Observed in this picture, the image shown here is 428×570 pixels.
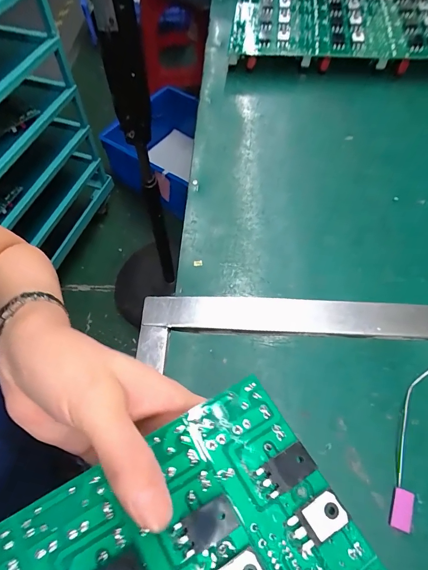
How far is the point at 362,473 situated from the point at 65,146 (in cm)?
132.5

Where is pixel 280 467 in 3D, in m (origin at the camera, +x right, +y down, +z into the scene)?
(0.031, 0.086, 0.147)

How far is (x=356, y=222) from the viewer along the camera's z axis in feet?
1.089

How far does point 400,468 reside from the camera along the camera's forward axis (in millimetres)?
231

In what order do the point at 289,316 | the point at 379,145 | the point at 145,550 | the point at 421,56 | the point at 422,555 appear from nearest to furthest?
the point at 145,550, the point at 422,555, the point at 289,316, the point at 379,145, the point at 421,56

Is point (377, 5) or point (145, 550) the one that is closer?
point (145, 550)

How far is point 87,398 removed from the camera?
140 mm

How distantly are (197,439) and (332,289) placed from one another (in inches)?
7.74

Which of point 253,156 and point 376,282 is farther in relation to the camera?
point 253,156

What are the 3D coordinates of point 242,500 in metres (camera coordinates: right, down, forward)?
(0.013, 0.099, 0.141)

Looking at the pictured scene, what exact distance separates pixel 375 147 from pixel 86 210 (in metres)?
1.277

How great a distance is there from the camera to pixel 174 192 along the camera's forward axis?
131.5 centimetres

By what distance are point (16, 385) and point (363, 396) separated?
9.54 inches

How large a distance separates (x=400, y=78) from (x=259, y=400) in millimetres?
512

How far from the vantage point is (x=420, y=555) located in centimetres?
19.9

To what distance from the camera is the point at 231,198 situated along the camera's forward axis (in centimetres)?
37.1

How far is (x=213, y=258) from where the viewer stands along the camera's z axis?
0.325 metres

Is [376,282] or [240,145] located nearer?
[376,282]

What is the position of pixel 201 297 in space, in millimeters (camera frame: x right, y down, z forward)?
(-12, 13, 299)

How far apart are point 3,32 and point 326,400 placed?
131.9cm

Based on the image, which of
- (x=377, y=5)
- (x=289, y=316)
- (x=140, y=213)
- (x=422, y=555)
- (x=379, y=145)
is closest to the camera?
(x=422, y=555)

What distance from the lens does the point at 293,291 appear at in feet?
0.984

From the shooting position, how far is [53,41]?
0.958 metres
